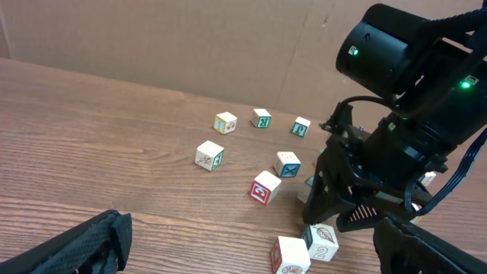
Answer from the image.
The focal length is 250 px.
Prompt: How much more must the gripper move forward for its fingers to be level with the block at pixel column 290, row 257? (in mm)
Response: 96 mm.

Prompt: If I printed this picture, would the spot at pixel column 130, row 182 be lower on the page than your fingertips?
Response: No.

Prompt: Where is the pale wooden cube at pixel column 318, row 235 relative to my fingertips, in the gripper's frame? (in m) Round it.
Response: Right by 0.08 m / down by 0.15 m / forward by 0.13 m.

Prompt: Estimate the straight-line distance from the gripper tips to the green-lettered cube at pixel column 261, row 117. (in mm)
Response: 426 mm.

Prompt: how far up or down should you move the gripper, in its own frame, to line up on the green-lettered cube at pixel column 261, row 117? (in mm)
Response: Down by 116 mm.

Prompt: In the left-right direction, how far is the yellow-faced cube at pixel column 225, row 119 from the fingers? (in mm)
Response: Left by 35 mm.

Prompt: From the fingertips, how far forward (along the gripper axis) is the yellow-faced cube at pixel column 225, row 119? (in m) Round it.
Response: 0.36 m.

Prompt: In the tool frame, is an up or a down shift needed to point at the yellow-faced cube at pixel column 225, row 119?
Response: Down.

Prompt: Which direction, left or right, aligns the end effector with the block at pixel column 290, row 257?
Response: Right.

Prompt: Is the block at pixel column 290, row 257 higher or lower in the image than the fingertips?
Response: Lower.

